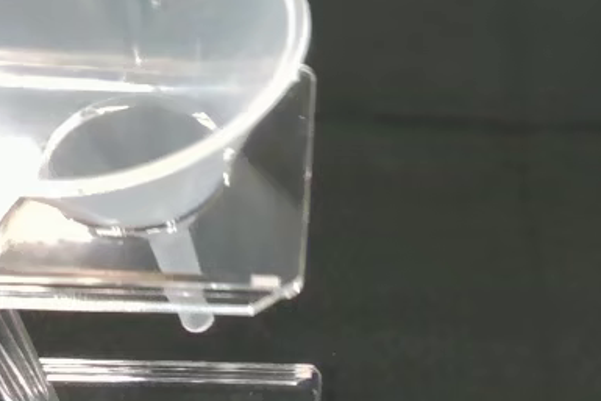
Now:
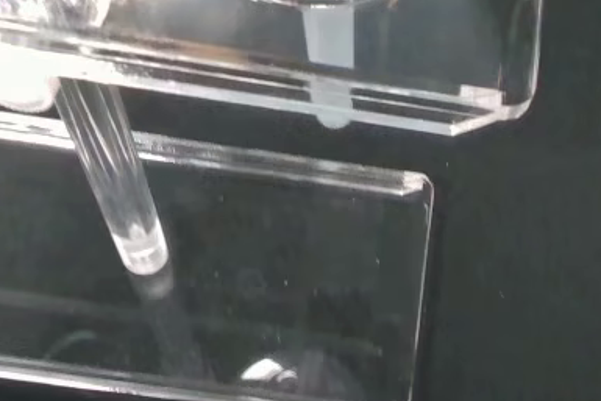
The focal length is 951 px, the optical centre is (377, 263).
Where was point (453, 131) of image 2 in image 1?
[251, 312]
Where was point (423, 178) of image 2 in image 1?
[311, 368]
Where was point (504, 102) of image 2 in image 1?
[282, 282]
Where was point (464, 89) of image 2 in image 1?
[253, 277]
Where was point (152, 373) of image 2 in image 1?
out of view
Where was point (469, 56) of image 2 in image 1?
[257, 255]
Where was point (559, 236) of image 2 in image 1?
out of view
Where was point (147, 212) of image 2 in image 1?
out of view
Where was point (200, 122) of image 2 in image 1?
[113, 343]
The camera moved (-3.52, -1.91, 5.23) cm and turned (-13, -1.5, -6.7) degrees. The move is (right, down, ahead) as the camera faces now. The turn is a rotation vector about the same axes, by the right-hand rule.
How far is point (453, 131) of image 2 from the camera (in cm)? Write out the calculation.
Same point in image 1: (251, 312)
Lens distortion: small
With the camera's turn undone = (251, 312) rotated by (13, 1.5, 6.7) degrees = (282, 81)
Disparity in x = 282 − 453 = -171 px
Pixels from centre = 282 − 377 = -95 px
Depth = (focal length × move right − pixels from centre × move ahead) ÷ disparity = (951 × (-3.52) − (-95) × 5.23) ÷ (-171) = (-3347.52 − (-496.85)) ÷ (-171) = -2850.67 ÷ (-171) = 16.7 cm
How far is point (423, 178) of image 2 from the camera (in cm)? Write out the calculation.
Same point in image 1: (311, 368)
Lens distortion: small
With the camera's turn undone = (311, 368) rotated by (13, 1.5, 6.7) degrees = (337, 145)
Disparity in x = 337 − 423 = -86 px
Pixels from centre = 337 − 377 = -40 px
Depth = (focal length × move right − pixels from centre × move ahead) ÷ disparity = (951 × (-3.52) − (-40) × 5.23) ÷ (-86) = (-3347.52 − (-209.2)) ÷ (-86) = -3138.32 ÷ (-86) = 36.5 cm
